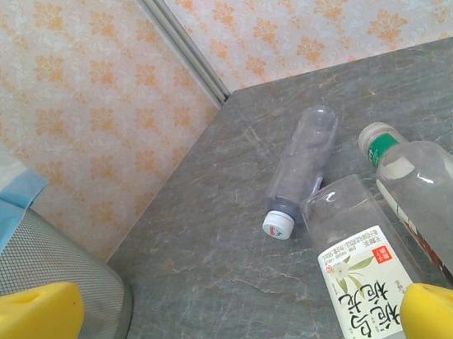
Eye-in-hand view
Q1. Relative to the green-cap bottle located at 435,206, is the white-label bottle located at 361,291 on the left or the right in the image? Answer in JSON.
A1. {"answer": "left"}

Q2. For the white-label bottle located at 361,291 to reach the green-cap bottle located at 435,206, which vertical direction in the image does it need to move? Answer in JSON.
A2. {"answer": "up"}

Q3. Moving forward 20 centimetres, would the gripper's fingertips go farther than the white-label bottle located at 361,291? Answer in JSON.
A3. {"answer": true}

